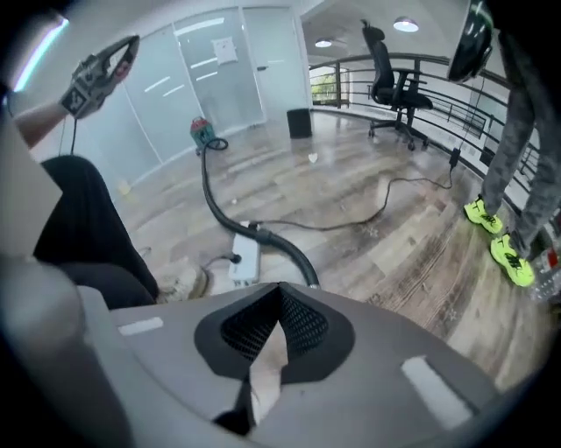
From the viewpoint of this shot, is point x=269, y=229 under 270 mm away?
no
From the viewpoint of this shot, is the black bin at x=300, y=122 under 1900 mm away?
yes
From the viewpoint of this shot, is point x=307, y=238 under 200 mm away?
no
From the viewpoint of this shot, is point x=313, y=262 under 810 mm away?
yes
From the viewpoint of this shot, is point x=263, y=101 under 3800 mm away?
yes
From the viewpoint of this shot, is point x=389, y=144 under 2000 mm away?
yes
